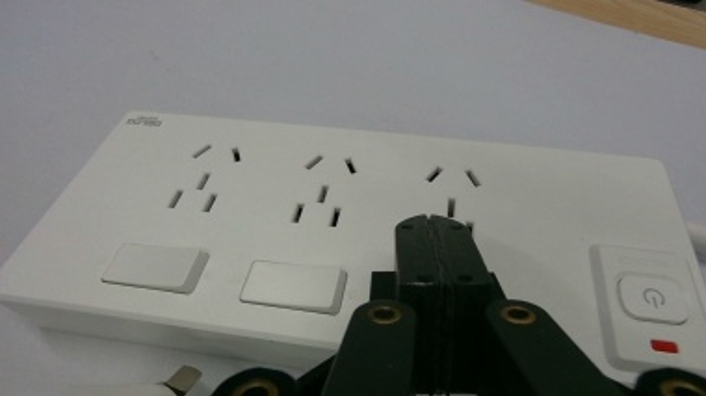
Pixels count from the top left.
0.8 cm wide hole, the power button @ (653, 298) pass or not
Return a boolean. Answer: false
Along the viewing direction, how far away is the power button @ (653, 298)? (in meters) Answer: 0.114 m.
